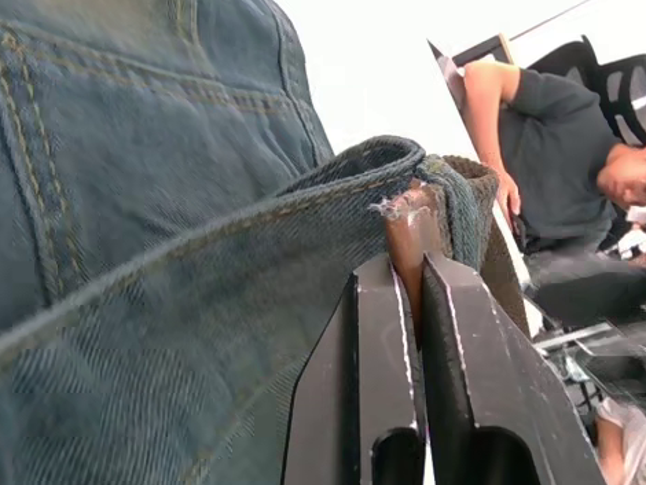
Q1. How far does point (151, 98) lie from the point of view of this shot? Use centimetres.
A1. 16.4

Q2. Please tell me the depth of point (366, 371) as seen from the camera. Use centimetres.
A2. 6.6

Q3. Is point (139, 216) located more distant from the camera compared to point (303, 14)? (Y/N)
A3. N.

Q4. From the camera's viewpoint, is point (99, 8) closer in than point (118, 415)? (Y/N)
A4. N.

Q5. Estimate the distance from the camera to point (143, 100). Use centimetres.
A5. 16.0

Q6. Straight-line distance, point (118, 415) to point (366, 371)? Use centimetres.
A6. 5.6

Q7. distance point (99, 8) and point (143, 100)
Use centimetres.
A7. 2.8

